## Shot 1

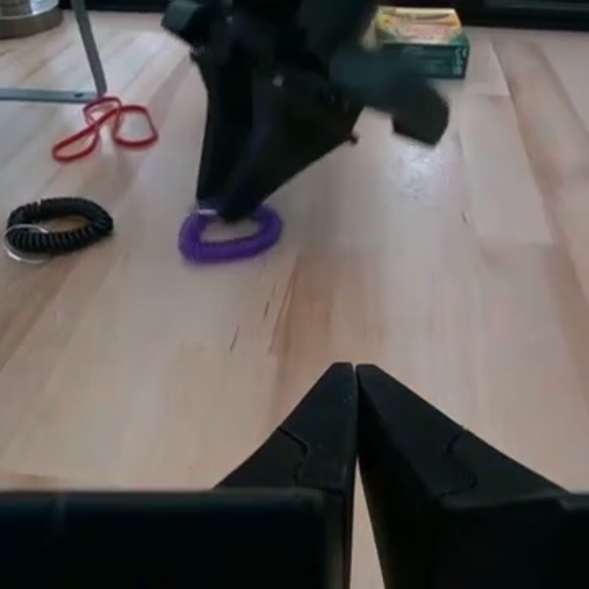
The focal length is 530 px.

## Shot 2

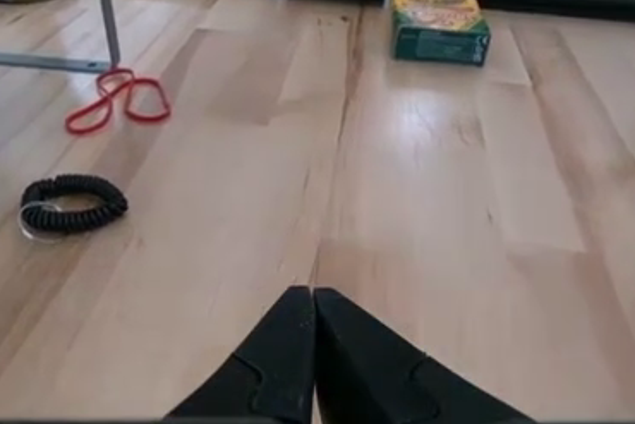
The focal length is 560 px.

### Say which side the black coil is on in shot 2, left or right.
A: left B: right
A

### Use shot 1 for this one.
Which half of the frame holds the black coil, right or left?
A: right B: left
B

